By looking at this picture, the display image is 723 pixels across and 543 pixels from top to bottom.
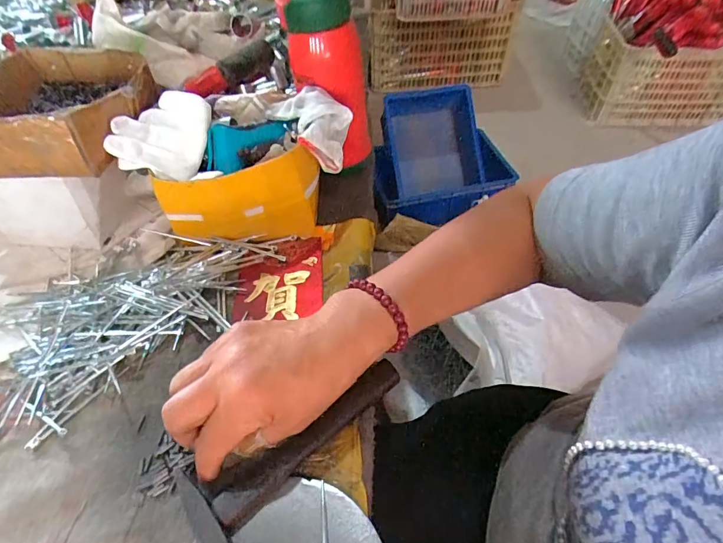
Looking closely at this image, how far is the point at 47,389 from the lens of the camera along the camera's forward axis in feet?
1.092

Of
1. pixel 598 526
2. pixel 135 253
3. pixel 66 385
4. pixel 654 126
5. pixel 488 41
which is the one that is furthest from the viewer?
pixel 488 41

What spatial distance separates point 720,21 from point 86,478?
2190mm

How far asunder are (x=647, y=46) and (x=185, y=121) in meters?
1.818

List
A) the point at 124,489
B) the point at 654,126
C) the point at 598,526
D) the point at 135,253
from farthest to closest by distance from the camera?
1. the point at 654,126
2. the point at 135,253
3. the point at 124,489
4. the point at 598,526

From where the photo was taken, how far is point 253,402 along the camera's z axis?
0.815 ft

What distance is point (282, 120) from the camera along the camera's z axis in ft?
1.465

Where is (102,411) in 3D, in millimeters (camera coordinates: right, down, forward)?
(-216, 116, 329)

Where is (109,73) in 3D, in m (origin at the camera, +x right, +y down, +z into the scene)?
(-0.294, -0.228, 0.481)

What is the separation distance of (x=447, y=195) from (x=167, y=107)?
3.122 feet

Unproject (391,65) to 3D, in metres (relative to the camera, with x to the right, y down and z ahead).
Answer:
(0.130, -0.950, 2.008)

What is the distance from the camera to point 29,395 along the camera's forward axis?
0.336 meters

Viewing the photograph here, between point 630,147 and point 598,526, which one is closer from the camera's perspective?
point 598,526

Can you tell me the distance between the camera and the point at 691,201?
0.243 meters

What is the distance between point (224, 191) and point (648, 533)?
15.51 inches

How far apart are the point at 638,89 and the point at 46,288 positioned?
6.571ft

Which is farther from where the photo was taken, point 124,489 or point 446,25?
point 446,25

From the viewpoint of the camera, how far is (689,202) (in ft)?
0.799

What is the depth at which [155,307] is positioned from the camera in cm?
37.6

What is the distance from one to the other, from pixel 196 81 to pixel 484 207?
41.3cm

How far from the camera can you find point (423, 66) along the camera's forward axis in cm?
206.2

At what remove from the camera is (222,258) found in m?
0.420

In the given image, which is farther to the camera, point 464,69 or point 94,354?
point 464,69
